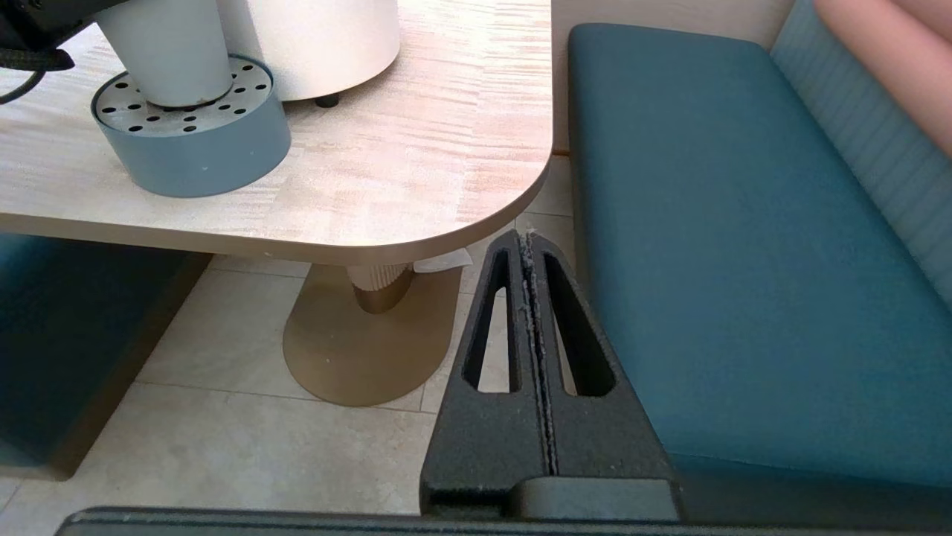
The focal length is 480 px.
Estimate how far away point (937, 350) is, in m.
0.61
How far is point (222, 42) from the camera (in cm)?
32.9
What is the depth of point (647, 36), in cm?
119.7
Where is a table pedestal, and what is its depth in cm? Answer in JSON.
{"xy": [368, 330], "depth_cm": 110.3}
